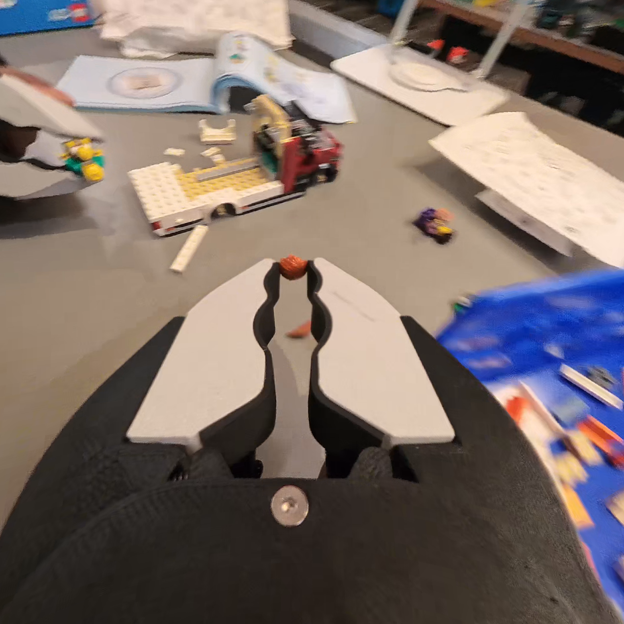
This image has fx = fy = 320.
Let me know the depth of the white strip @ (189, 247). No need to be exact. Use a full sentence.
From where the picture was taken, the white strip @ (189, 247) is about 243 mm away.
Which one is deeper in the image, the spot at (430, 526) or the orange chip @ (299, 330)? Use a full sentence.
Measured from the camera, the farther of the orange chip @ (299, 330) and the spot at (430, 526) is the orange chip @ (299, 330).
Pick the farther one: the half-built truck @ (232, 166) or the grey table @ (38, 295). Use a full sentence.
Comparing how far the half-built truck @ (232, 166) and the grey table @ (38, 295) are from the camera, the farther is the half-built truck.
